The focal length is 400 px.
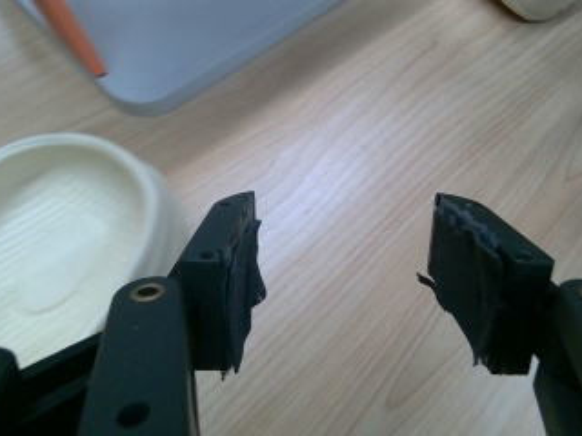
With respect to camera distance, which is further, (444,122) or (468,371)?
(444,122)

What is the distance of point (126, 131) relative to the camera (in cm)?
21.7

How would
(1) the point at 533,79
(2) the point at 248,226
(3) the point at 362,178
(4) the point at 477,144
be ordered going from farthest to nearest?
1. (1) the point at 533,79
2. (4) the point at 477,144
3. (3) the point at 362,178
4. (2) the point at 248,226

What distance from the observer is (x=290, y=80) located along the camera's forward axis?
246 millimetres

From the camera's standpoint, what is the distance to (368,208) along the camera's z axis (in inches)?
8.62

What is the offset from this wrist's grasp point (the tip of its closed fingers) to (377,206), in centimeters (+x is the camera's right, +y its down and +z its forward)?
(3.4, -0.9, 10.9)

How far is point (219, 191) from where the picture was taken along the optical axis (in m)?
0.21

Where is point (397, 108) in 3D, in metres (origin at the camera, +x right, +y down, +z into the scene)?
(0.068, -0.070, 0.250)

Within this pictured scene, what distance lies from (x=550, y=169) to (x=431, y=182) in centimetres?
8.6

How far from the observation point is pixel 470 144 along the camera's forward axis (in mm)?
247

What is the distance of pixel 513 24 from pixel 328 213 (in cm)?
23.0

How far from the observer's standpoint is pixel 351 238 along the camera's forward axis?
21.0 centimetres

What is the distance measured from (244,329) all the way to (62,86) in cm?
20.3

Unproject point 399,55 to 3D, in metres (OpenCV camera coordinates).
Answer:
(0.075, -0.112, 0.268)

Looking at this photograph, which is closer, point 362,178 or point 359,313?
point 359,313

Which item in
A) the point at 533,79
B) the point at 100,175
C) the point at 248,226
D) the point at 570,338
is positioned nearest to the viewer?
the point at 570,338

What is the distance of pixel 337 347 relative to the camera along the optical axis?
0.19 m

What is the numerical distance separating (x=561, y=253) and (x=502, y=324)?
19.1 cm

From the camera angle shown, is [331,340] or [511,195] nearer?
[331,340]

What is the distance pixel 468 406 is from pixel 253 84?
210 millimetres

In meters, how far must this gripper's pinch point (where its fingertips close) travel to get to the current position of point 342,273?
0.10

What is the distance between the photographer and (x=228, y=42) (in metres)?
0.24

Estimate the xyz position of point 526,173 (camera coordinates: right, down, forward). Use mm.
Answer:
(150, -28, 244)

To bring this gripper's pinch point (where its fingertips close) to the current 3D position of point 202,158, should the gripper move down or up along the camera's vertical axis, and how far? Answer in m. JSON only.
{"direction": "up", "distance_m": 0.034}

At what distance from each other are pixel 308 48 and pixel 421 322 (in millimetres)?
184

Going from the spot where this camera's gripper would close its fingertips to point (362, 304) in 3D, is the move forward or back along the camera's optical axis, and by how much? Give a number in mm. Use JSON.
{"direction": "forward", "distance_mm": 86}

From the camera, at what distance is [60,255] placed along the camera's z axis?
0.17 m
